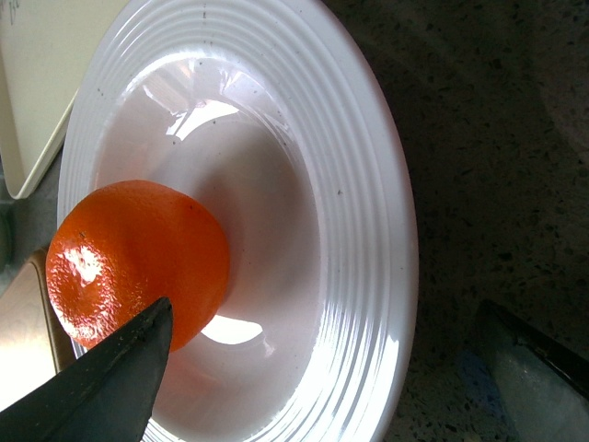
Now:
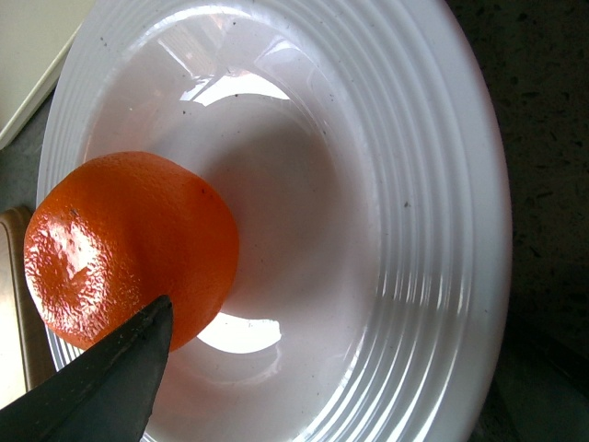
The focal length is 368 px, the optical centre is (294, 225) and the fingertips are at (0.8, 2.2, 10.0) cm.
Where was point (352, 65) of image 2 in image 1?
[288, 86]
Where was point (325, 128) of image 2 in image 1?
[284, 140]
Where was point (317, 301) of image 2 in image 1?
[298, 291]
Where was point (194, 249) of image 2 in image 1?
[184, 255]
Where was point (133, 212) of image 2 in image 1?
[129, 228]
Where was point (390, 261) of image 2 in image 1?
[334, 242]
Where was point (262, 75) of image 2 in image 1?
[228, 102]
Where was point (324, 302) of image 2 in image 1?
[303, 291]
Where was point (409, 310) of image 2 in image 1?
[351, 279]
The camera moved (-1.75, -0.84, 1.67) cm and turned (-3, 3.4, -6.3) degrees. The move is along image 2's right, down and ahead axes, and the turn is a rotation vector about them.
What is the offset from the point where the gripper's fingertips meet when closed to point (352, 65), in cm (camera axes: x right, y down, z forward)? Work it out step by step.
Same point in image 1: (288, 86)
Lens distortion: small
Corrected for the turn = (288, 86) rotated by (3, -3.4, 6.3) degrees = (283, 62)
Shift in x = 283 − 352 = -69 px
Pixels from centre = 283 − 294 = -11 px
Depth = (focal length × move right − pixels from centre × move ahead) ÷ shift = (368 × (-1.75) − (-11) × 1.67) ÷ (-69) = (-644 − (-18.37)) ÷ (-69) = -625.63 ÷ (-69) = 9.1 cm
Right of the camera = (x − centre x) × depth ÷ focal length = (352 − 294) × 9.1 ÷ 368 = 1.4 cm
Down from the camera = (y − centre y) × depth ÷ focal length = (65 − 225) × 9.1 ÷ 368 = -4.0 cm
Offset = (right, down, depth) − fingertips = (1.4, -4.0, 9.1) − (0.8, 2.2, 10.0) = (0.6, -6.2, -0.9) cm
Between the fingers? no
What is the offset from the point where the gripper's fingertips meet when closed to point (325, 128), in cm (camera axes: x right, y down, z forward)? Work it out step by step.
Same point in image 1: (284, 140)
Lens distortion: small
Corrected for the turn = (284, 140) rotated by (3, -3.4, 6.3) degrees = (272, 117)
Shift in x = 272 − 325 = -53 px
Pixels from centre = 272 − 294 = -22 px
Depth = (focal length × move right − pixels from centre × move ahead) ÷ shift = (368 × (-1.75) − (-22) × 1.67) ÷ (-53) = (-644 − (-36.74)) ÷ (-53) = -607.26 ÷ (-53) = 11.5 cm
Right of the camera = (x − centre x) × depth ÷ focal length = (325 − 294) × 11.5 ÷ 368 = 1.0 cm
Down from the camera = (y − centre y) × depth ÷ focal length = (128 − 225) × 11.5 ÷ 368 = -3.0 cm
Offset = (right, down, depth) − fingertips = (1.0, -3.0, 11.5) − (0.8, 2.2, 10.0) = (0.2, -5.2, 1.5) cm
Between the fingers? no
